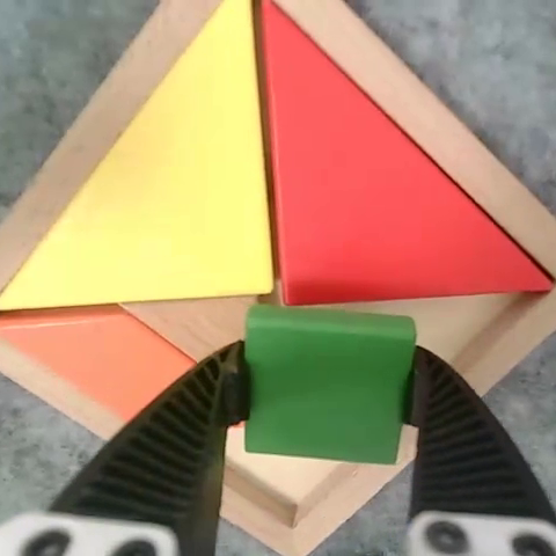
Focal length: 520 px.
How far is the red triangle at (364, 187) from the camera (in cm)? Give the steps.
True size ≈ 4.5 cm
Opposite edges: (279, 274), (411, 140)
Apparent size = √((411 - 279)² + (274 - 140)²) = 188 px
Depth = focal length × true size / apparent size = 520 × 4.5 / 188 = 12.4 cm
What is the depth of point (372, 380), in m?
0.112
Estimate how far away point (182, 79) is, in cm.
11.8
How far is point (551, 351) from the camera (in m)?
0.149
